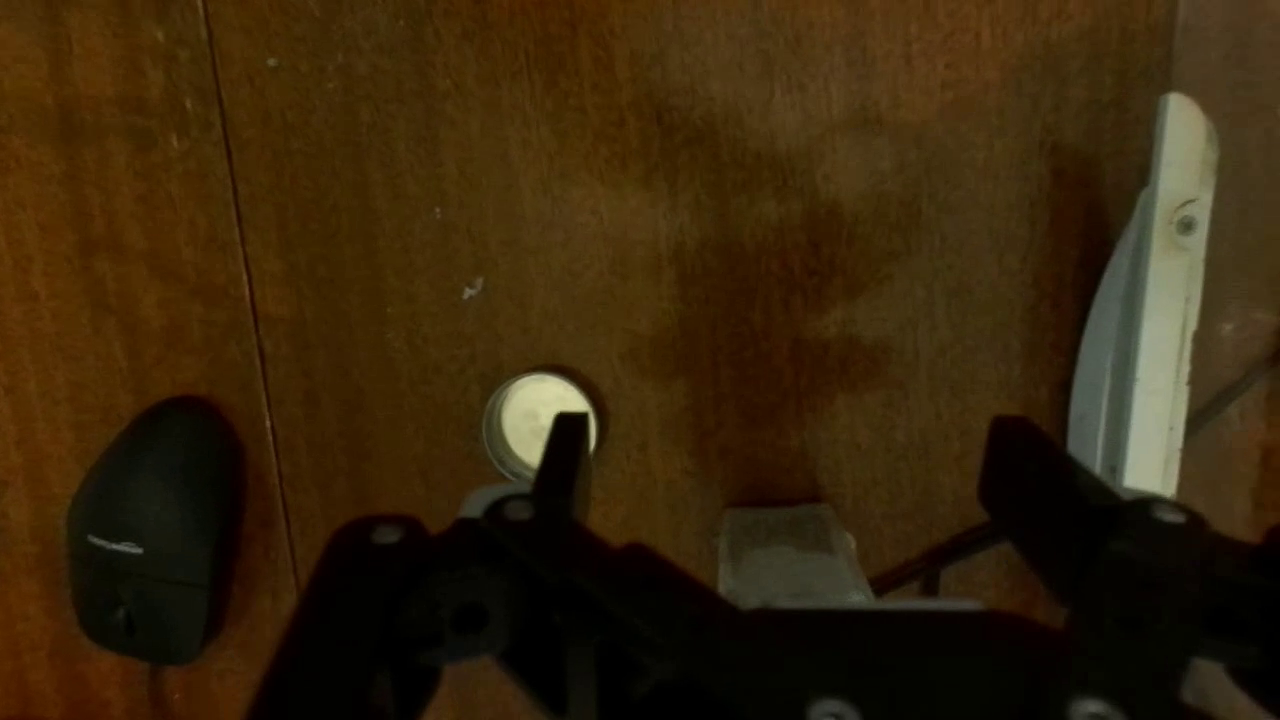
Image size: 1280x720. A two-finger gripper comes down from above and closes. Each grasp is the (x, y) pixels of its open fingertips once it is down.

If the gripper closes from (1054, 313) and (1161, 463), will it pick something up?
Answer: No

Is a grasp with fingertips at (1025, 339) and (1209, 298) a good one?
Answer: Yes

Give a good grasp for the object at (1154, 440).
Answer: [[1031, 311], [1203, 323]]

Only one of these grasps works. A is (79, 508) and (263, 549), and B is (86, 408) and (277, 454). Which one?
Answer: A

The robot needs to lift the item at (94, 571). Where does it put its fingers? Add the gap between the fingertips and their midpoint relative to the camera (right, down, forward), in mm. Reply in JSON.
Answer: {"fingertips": [[70, 495], [274, 559]], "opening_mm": 90, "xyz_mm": [-191, 66, 296]}

